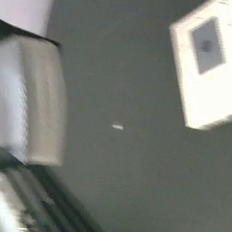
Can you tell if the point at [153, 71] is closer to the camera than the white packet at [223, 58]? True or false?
false

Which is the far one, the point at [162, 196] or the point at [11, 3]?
the point at [11, 3]

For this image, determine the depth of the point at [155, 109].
351 millimetres

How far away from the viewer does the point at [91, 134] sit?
441 millimetres

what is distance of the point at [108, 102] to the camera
416 millimetres

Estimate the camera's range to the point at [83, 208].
443 millimetres

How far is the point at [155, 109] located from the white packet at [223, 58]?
100 millimetres

